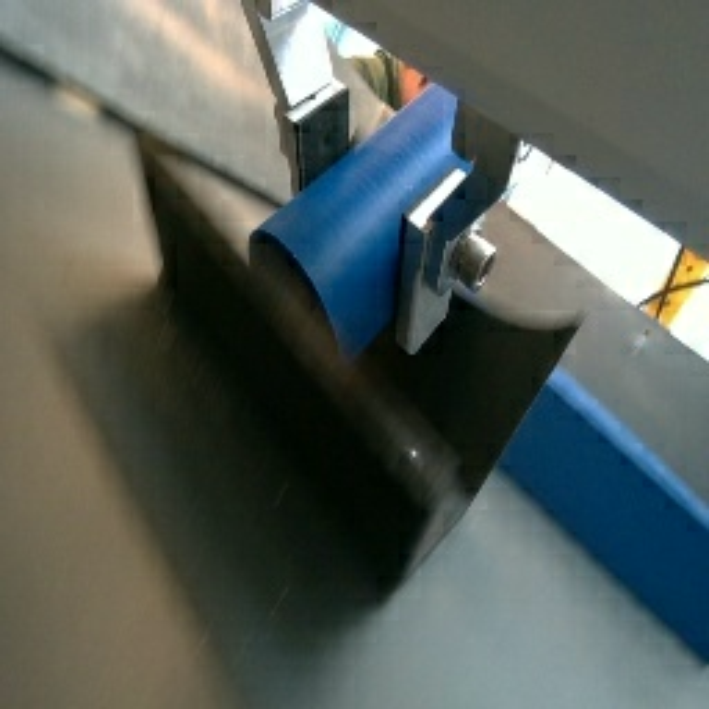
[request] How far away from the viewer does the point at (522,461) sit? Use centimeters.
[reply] 25.2 cm.
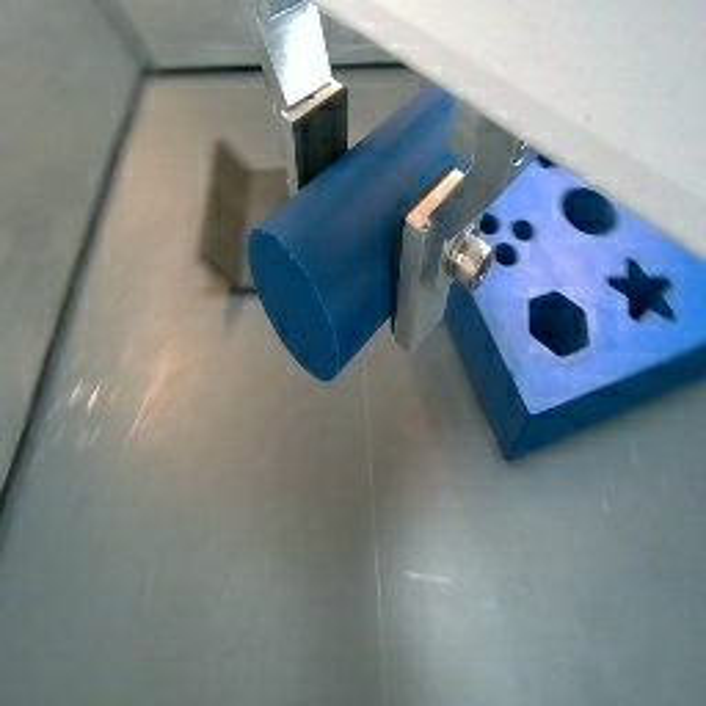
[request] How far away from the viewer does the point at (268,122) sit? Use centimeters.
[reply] 47.9 cm.
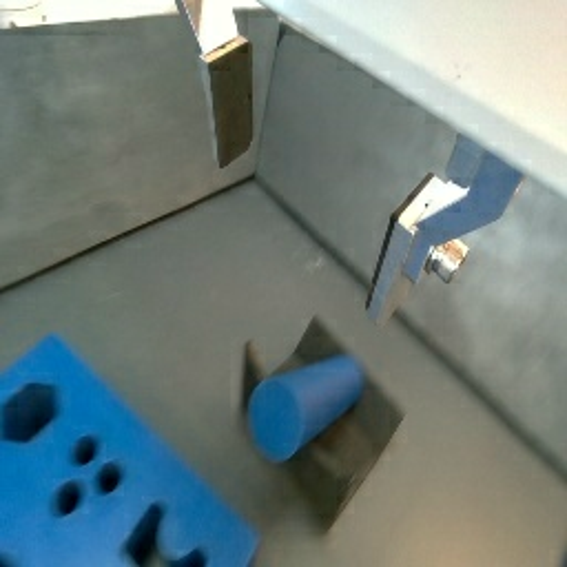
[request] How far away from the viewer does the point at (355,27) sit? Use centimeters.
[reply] 7.7 cm.
